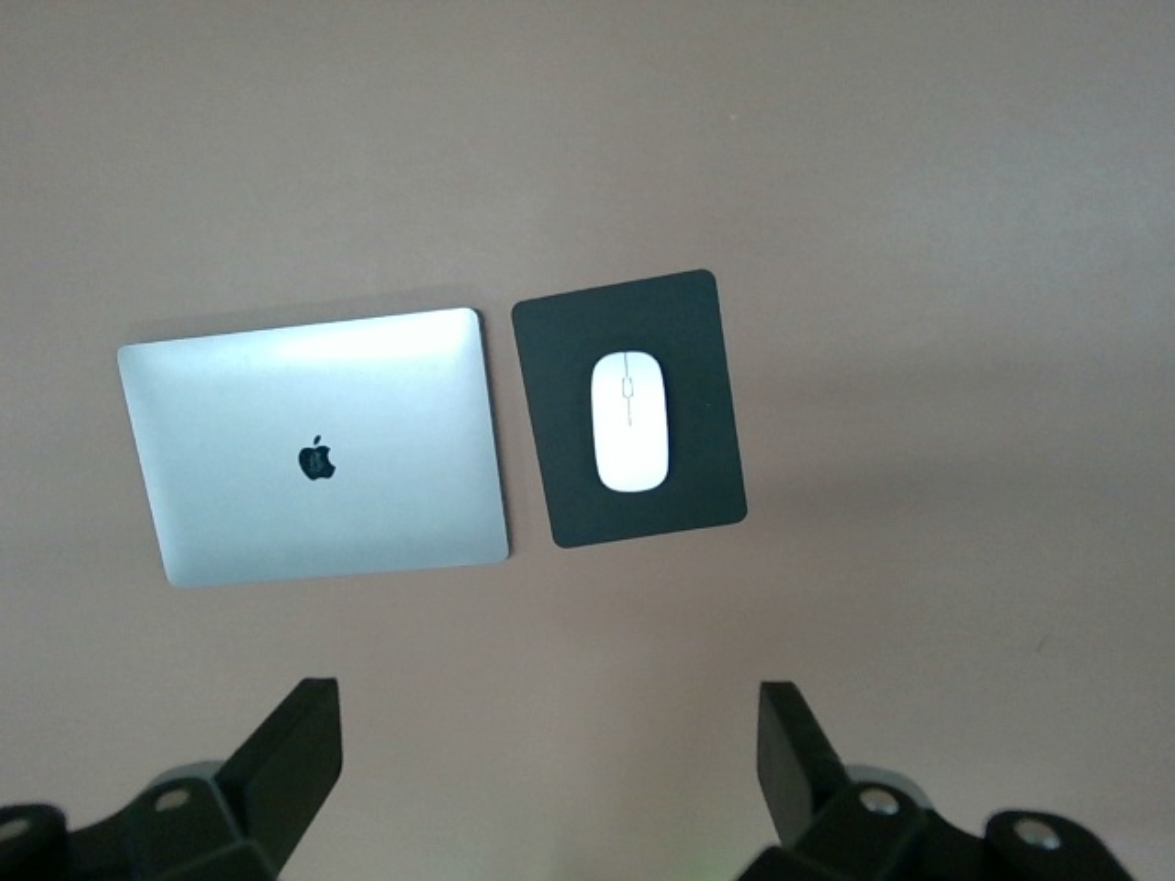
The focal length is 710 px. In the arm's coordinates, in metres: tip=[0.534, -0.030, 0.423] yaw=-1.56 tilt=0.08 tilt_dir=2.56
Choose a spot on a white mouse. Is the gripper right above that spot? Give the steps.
White mouse: at (630, 423)
Where the gripper would land: (602, 448)
Gap right in the picture ~ 0.022 m
Gap up in the picture ~ 0.021 m
Picture right, in the arm's axes = (cos(yaw), sin(yaw)) = (cos(-1.56), sin(-1.56)) = (0.011, -1.000)
Picture up, in the arm's axes = (-sin(yaw), cos(yaw)) = (1.000, 0.011)
Move = gap right * picture right + gap up * picture up = 0.022 * (0.011, -1.000) + 0.021 * (1.000, 0.011) = (0.021, -0.022) m
Goal = tip + move = (0.534, -0.030) + (0.021, -0.022) = (0.555, -0.052) m
Length of the move = sqrt(0.021**2 + (-0.022)**2) = 0.030 m
Lined up (within 0.02 m)? 0.030 >= 0.02, so no
